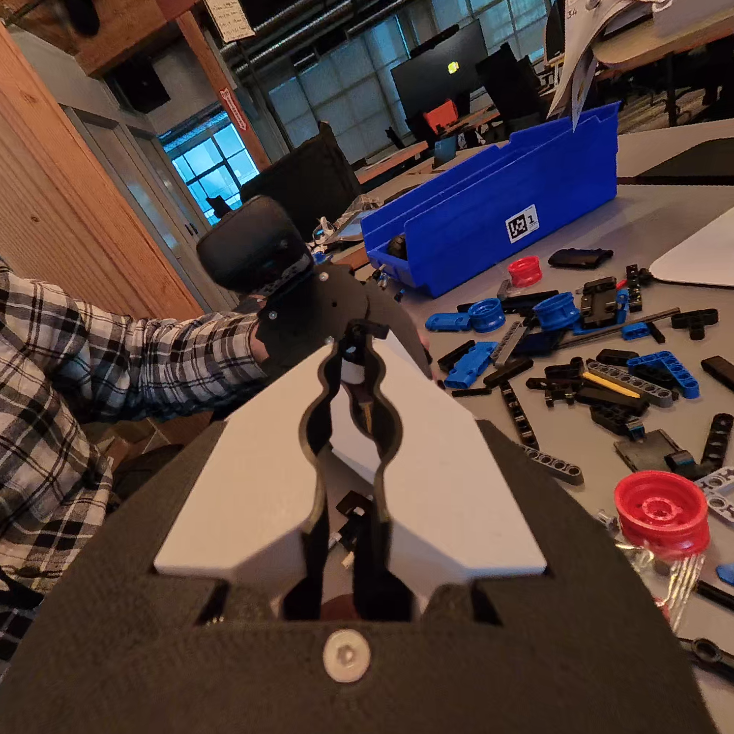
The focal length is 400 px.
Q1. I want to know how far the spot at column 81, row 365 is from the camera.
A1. approx. 14.8 inches

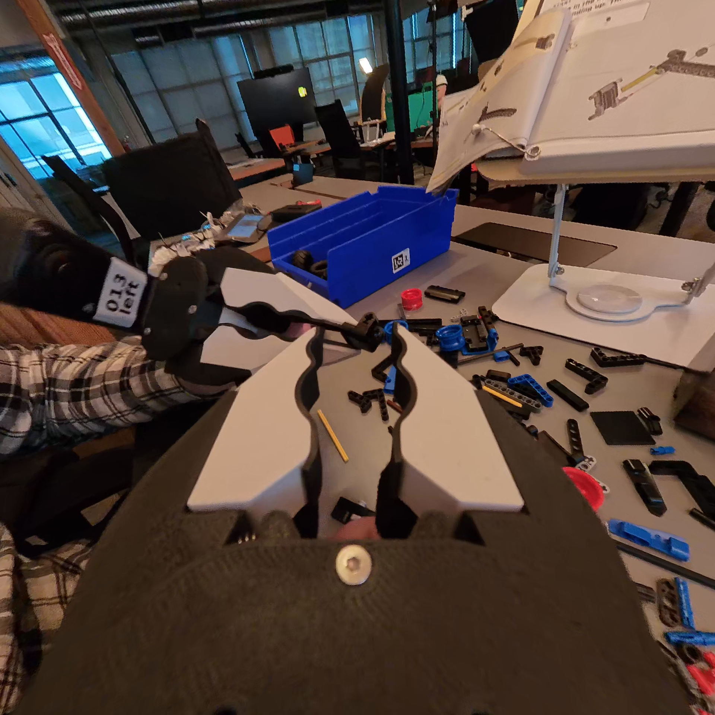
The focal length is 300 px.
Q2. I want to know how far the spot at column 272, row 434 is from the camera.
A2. approx. 3.1 inches

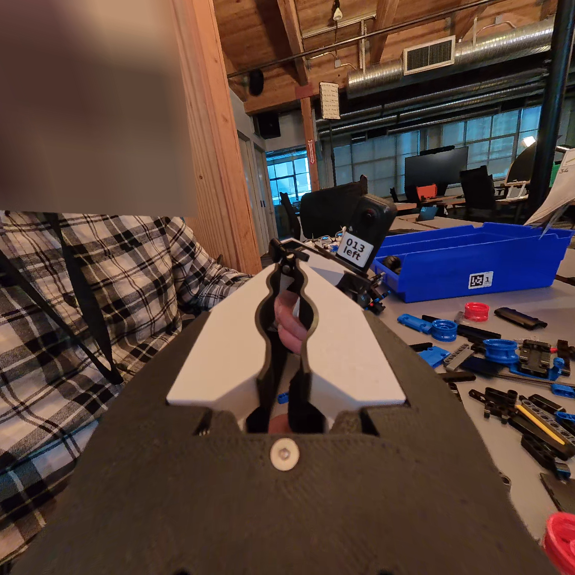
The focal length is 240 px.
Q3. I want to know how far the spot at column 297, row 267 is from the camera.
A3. approx. 4.9 inches

